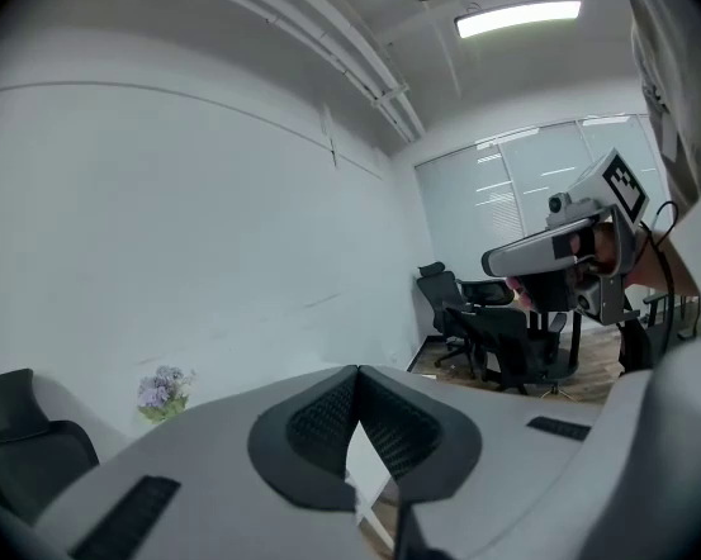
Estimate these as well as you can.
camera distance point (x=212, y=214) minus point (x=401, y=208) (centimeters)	-169
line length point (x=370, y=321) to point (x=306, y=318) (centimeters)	61
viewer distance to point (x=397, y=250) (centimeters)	201
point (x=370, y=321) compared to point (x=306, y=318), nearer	point (x=306, y=318)
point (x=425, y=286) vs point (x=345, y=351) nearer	point (x=345, y=351)
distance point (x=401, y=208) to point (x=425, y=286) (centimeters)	106
